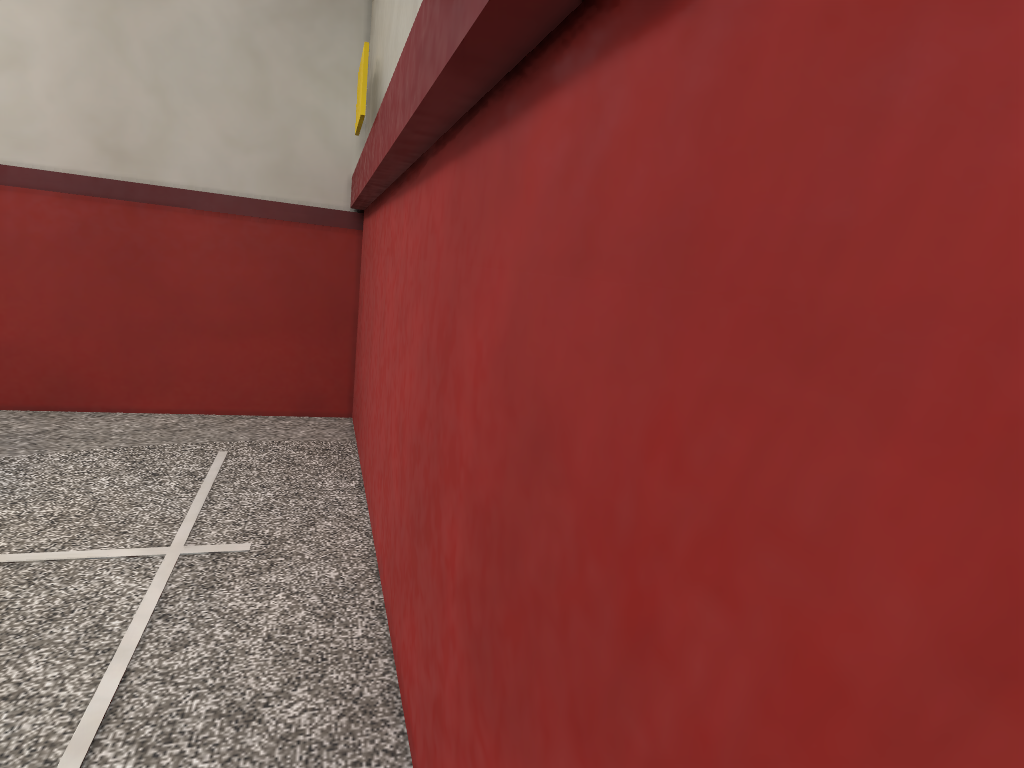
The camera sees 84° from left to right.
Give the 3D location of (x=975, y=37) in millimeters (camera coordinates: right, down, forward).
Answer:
(171, -128, 210)

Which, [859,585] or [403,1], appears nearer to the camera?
[859,585]

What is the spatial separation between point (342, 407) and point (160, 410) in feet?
3.347

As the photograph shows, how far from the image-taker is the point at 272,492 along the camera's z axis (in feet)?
8.000

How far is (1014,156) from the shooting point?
0.196 meters

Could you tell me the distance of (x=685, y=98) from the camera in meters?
0.379

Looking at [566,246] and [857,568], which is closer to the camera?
[857,568]

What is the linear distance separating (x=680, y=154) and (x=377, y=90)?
260.4 cm

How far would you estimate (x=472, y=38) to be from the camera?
0.660 m

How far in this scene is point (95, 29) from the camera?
2.855 meters

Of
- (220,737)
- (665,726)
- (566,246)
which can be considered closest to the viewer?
(665,726)

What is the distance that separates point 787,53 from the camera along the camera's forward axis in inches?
11.66

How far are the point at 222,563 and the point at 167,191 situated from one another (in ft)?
7.343

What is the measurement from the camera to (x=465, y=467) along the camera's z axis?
2.910 feet

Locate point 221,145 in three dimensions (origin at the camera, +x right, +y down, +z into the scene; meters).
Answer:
(-1.602, -1.316, 3.131)

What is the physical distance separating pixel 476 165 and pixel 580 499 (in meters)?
0.611

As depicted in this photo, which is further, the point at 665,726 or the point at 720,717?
the point at 665,726

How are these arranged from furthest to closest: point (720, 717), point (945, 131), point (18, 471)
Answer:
point (18, 471), point (720, 717), point (945, 131)

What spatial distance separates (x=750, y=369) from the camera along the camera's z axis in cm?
31.2

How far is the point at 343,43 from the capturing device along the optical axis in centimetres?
320.4

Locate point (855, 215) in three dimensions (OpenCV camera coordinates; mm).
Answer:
(154, -75, 254)

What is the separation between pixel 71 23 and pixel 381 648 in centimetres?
336.3

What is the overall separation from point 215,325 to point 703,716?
11.609ft
